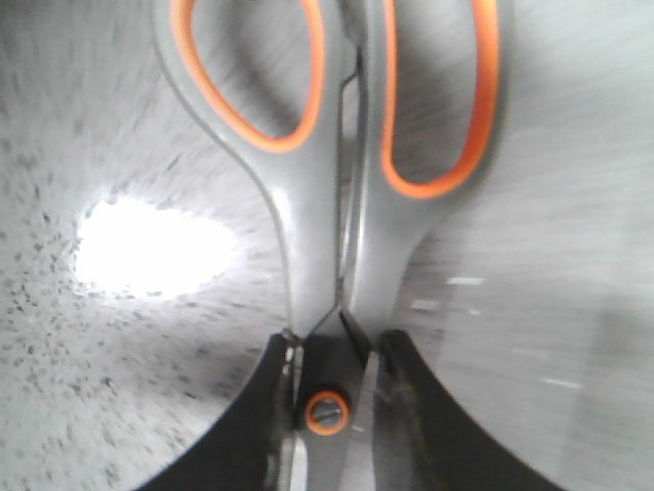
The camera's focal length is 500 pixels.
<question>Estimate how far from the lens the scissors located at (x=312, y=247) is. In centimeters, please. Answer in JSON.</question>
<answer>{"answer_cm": 10.9}</answer>
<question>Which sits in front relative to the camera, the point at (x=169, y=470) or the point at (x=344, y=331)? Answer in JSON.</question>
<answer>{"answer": "point at (x=169, y=470)"}</answer>
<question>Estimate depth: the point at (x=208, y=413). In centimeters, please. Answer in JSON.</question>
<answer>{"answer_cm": 15.7}</answer>
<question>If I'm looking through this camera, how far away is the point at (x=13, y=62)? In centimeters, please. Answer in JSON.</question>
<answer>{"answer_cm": 14.1}</answer>
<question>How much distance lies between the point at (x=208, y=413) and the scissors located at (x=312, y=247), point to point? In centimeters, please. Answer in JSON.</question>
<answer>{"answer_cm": 7.9}</answer>
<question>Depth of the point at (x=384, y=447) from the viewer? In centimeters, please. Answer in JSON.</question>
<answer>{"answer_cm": 7.1}</answer>
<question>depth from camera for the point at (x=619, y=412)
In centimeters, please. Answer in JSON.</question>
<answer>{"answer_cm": 17.1}</answer>
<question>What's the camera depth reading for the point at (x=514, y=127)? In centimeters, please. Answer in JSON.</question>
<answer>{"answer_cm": 15.7}</answer>
